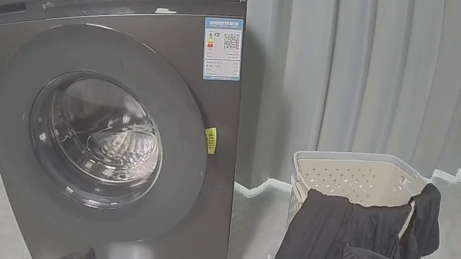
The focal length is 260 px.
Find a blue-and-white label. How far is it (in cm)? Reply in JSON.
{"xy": [222, 34], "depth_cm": 45.0}
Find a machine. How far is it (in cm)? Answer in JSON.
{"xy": [108, 55], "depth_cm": 42.9}
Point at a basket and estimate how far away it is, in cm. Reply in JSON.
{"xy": [367, 179], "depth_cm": 80.0}
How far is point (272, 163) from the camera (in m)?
1.214
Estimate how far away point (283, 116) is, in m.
1.150
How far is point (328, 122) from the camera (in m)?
1.145
